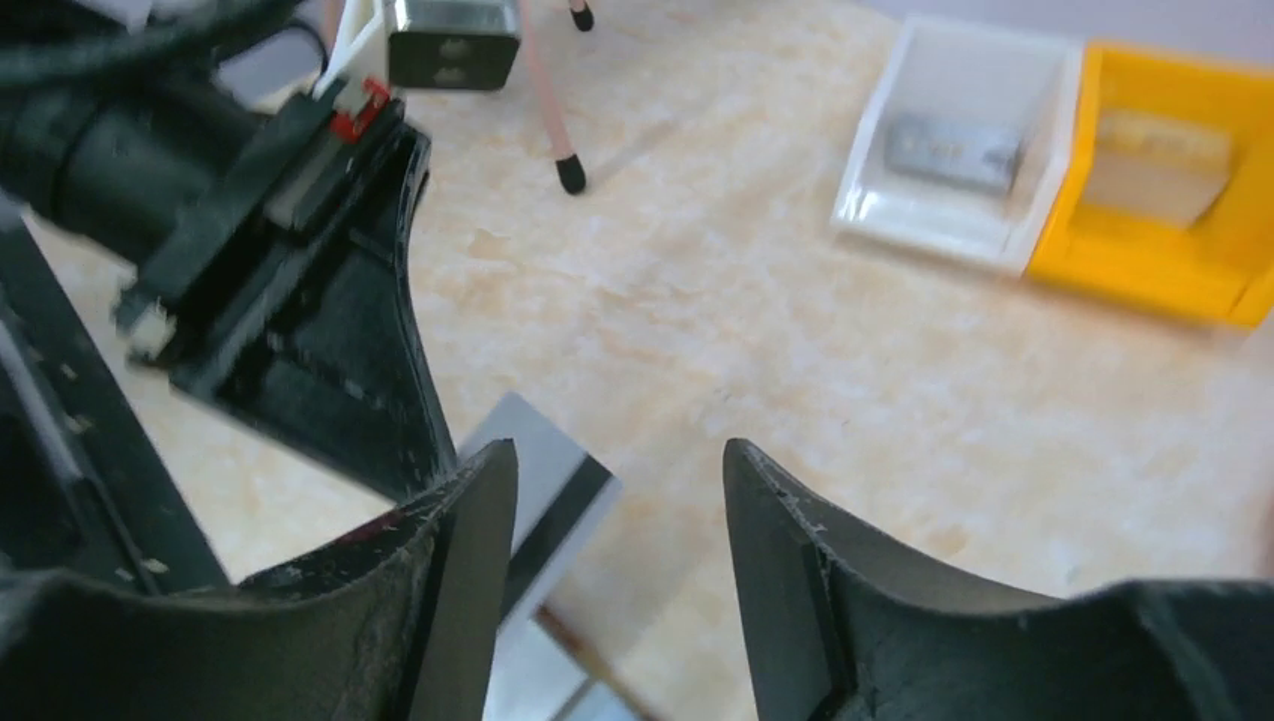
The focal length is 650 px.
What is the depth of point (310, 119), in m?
0.171
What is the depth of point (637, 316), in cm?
42.4
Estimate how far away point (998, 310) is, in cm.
41.0
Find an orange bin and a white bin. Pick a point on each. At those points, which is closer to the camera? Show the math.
Orange bin: at (1187, 269), depth ≈ 36.1 cm
White bin: at (975, 93), depth ≈ 48.7 cm
Compare the depths: 36.1 < 48.7
Closer: orange bin
